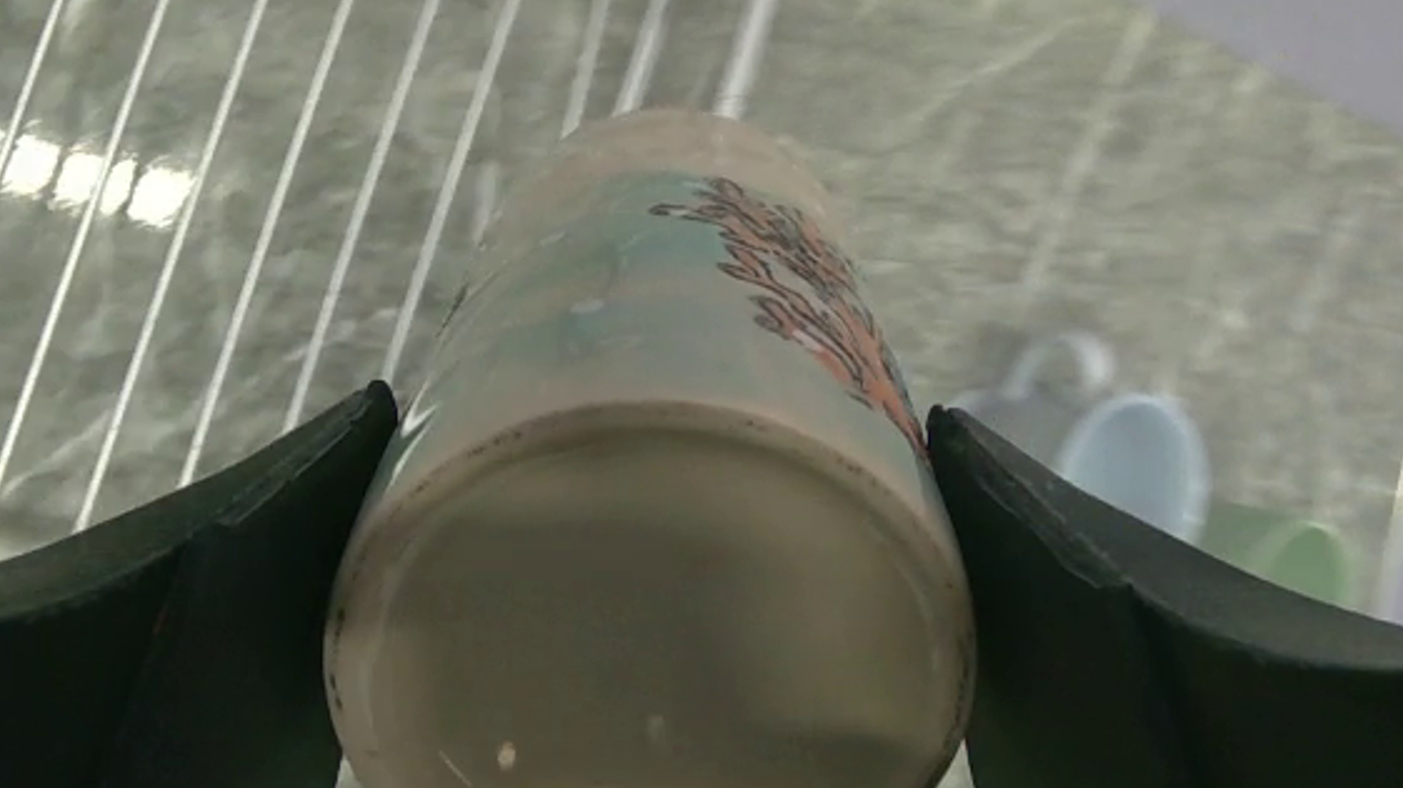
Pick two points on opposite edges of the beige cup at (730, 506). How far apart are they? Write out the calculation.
True span ≈ 5.8 cm
Opposite edges: (368, 506), (941, 506)
Span in pixels = 941 - 368 = 573 px
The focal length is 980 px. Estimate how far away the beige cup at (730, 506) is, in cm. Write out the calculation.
Depth = focal length · true span / span in pixels = 980 · 5.8 / 573 = 9.9 cm
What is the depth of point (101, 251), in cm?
31.6
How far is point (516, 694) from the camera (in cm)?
10.3
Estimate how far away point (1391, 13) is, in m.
0.455
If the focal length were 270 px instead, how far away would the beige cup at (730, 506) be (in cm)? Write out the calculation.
Depth = focal length · true span / span in pixels = 270 · 5.8 / 573 = 2.7 cm
